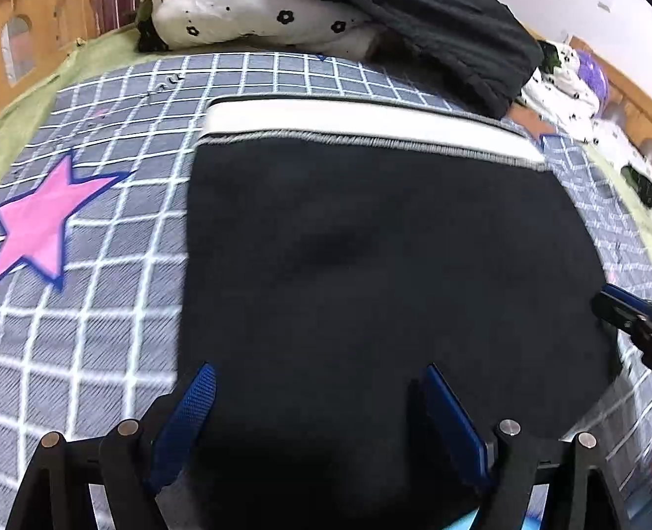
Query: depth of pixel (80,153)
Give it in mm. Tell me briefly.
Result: Roughly 223 mm.
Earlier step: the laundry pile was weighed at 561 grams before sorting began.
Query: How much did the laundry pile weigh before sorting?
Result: It weighed 561 grams.
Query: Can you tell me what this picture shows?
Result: Two black gripper arms with blue pads reach toward a black cloth item with a white band, spread on a grey and white grid bedspread that has a pink star on it, with more fabrics piled behind.
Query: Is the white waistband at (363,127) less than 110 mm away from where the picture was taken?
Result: No.
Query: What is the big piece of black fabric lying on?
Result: It is lying on a grey bedspread with a white grid pattern.
